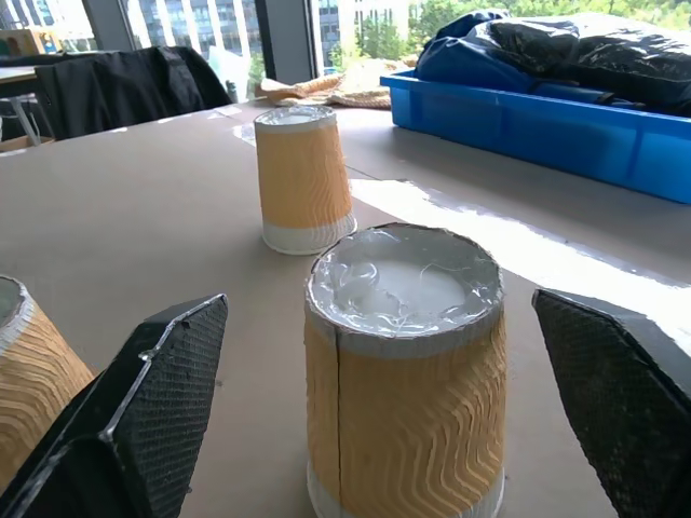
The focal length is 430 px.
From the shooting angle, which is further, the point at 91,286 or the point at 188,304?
the point at 91,286

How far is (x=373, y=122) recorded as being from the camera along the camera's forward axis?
22.40 inches

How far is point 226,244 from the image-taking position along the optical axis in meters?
0.306

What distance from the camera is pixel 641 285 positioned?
228 millimetres

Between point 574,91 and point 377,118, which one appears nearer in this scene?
point 574,91

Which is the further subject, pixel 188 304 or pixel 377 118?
pixel 377 118

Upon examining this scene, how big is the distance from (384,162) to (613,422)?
0.379m

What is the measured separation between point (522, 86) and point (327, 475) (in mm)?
395

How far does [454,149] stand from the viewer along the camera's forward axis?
17.70 inches

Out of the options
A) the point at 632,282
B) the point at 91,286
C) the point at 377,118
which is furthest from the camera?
the point at 377,118

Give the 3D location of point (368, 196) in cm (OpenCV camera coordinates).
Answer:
(2.5, -5.2, 35.9)

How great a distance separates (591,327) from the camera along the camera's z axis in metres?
0.078

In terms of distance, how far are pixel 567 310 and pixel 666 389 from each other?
1.08 inches

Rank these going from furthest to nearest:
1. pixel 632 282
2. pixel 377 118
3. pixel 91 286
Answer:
1. pixel 377 118
2. pixel 91 286
3. pixel 632 282

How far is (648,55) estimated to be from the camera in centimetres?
34.4

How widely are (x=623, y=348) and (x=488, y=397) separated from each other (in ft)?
0.158

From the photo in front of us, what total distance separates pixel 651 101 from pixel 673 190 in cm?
8.6

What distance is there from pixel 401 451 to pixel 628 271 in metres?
0.204

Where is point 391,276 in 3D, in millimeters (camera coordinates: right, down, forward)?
(14, 5, 116)

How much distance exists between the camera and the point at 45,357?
122 mm

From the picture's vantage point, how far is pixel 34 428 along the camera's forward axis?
118 mm

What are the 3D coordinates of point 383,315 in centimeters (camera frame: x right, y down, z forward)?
(1.1, 1.4, 10.4)

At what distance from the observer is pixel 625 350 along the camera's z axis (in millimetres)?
69
